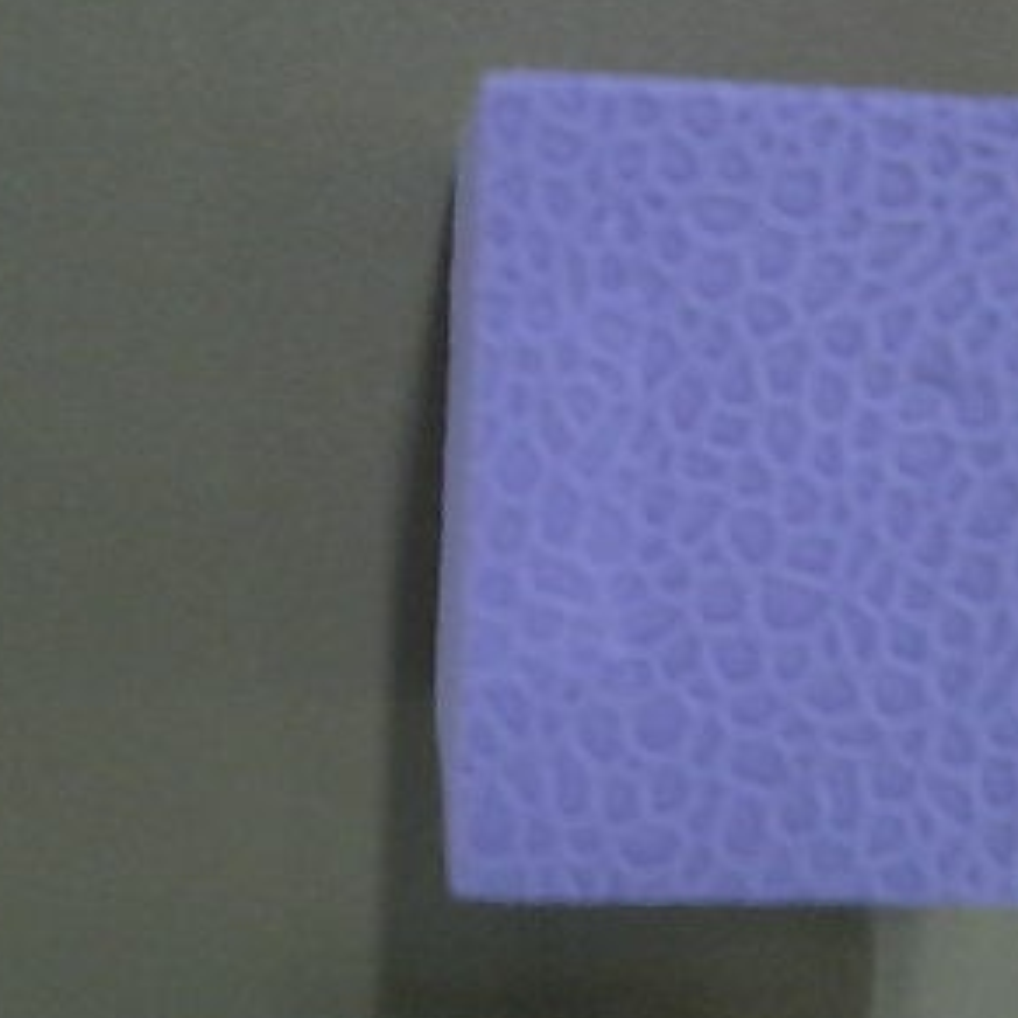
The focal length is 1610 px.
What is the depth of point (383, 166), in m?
0.170
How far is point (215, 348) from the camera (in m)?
0.172
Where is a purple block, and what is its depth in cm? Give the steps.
Position in the image: (869, 400)
Edge pixels: (841, 901), (886, 91)
Apparent span = √((886 - 841)² + (901 - 91)²) = 811 px
True span ≈ 6.0 cm
Distance from the camera = focal length · true span / apparent span = 1610 · 6.0 / 811 = 11.9 cm
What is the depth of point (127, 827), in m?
0.180
